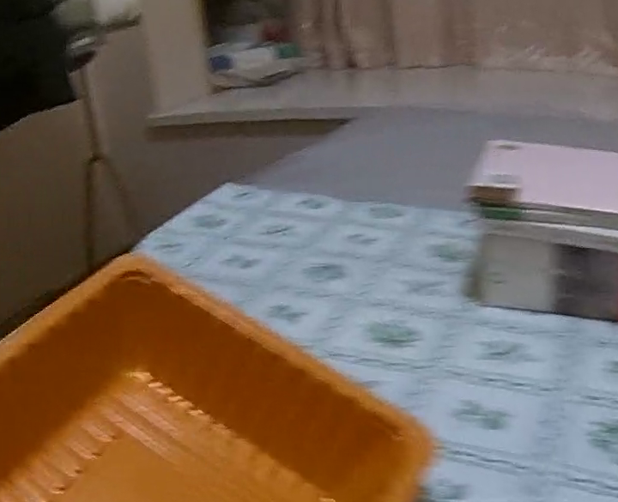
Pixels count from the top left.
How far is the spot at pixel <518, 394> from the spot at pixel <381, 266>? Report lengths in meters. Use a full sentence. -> Going straight from the spot at pixel <518, 394> to the spot at pixel <381, 266> covers 0.240 m.
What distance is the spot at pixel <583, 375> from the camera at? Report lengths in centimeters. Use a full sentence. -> The spot at pixel <583, 375> sits 44.3 cm from the camera.
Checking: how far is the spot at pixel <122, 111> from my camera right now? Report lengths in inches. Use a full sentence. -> In this image, the depth of the spot at pixel <122, 111> is roughly 69.0 in.
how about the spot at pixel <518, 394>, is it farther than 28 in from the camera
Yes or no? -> no
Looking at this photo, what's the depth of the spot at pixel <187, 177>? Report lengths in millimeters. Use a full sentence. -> The camera is separated from the spot at pixel <187, 177> by 1825 mm.
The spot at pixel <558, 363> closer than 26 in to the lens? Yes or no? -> yes
